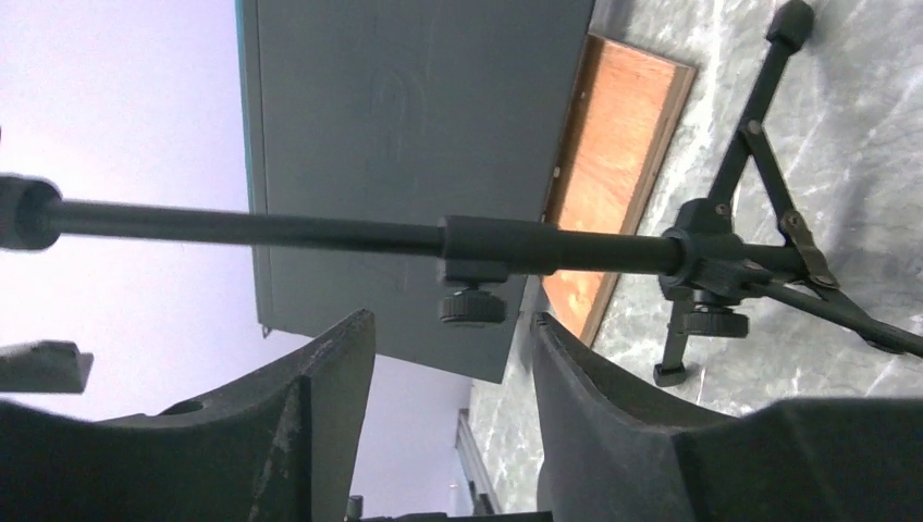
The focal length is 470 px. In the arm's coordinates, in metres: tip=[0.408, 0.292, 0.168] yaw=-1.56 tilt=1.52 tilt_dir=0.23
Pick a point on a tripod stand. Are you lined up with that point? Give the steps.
Tripod stand: at (716, 271)
Going straight down, the gripper lands at: (468, 319)
Error right in the image ≈ 0.016 m
Error up in the image ≈ 0.018 m
Image right, in the arm's axes = (cos(yaw), sin(yaw)) = (cos(-1.56), sin(-1.56)) = (0.011, -1.000)
Image up, in the arm's axes = (-sin(yaw), cos(yaw)) = (1.000, 0.011)
Move = error right * image right + error up * image up = 0.016 * (0.011, -1.000) + 0.018 * (1.000, 0.011) = (0.018, -0.016) m
New position = tip + move = (0.408, 0.292) + (0.018, -0.016) = (0.426, 0.276) m
Distance to move = sqrt(0.018^2 + (-0.016)^2) = 0.024 m
Lined up (within 0.02 m)? 0.024 >= 0.02, so no
